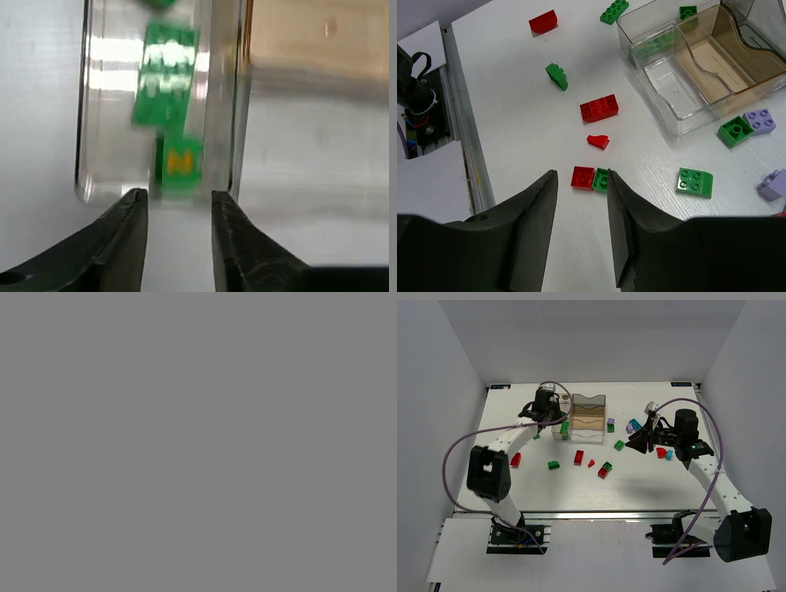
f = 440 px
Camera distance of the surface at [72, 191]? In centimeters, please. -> 26.7 cm.
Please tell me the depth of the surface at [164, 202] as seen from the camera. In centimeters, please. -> 27.9 cm.
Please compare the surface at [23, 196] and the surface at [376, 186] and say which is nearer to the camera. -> The surface at [23, 196].
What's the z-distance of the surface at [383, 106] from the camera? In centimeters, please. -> 30.7 cm.
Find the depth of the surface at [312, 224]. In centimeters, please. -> 30.2 cm.
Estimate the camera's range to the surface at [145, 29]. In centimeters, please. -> 26.9 cm.
